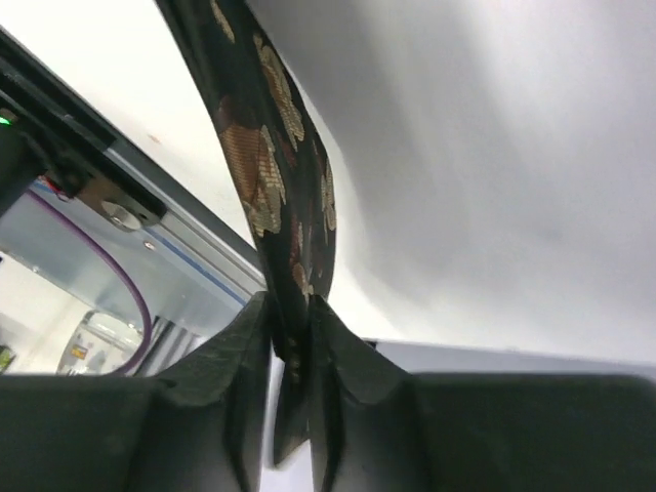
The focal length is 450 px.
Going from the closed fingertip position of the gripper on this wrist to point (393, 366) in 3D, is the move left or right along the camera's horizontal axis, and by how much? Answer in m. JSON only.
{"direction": "right", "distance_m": 0.027}

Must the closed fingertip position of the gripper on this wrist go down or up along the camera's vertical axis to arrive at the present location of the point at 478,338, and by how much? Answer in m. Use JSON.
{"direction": "down", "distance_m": 0.033}

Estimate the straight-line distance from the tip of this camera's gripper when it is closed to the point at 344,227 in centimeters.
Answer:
6.7

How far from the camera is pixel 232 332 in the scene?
0.101 meters

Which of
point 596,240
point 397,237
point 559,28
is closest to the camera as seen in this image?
point 559,28

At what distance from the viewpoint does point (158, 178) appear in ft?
0.805

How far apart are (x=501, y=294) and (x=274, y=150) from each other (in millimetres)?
141

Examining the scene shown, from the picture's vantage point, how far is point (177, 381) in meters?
0.072

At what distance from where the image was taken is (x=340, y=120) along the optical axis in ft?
0.499

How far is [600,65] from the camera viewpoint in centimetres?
10.6

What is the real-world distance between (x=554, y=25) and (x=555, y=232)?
0.076 metres

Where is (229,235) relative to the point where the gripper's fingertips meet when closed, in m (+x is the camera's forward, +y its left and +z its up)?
(0.120, 0.046, 0.025)

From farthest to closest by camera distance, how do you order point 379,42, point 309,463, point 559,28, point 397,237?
point 309,463
point 397,237
point 379,42
point 559,28

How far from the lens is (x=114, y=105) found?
19.5 centimetres

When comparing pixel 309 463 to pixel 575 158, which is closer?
pixel 575 158

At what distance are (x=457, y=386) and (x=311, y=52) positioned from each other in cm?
12.2

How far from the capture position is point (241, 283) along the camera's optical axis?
32.8 centimetres

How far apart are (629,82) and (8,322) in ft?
6.223

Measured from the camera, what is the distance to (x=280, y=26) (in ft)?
0.425

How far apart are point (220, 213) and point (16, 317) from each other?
66.96 inches

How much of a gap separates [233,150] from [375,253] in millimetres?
133

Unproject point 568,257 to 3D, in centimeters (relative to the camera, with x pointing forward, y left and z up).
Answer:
(16.5, -8.6, -0.4)

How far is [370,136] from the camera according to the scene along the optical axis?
6.04 inches

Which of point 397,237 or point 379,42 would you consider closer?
point 379,42

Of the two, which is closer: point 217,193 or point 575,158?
point 575,158

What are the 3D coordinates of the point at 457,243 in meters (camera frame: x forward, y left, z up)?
(0.184, -0.052, 0.001)

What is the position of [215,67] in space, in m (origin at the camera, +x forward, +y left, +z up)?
(0.084, 0.022, 0.035)
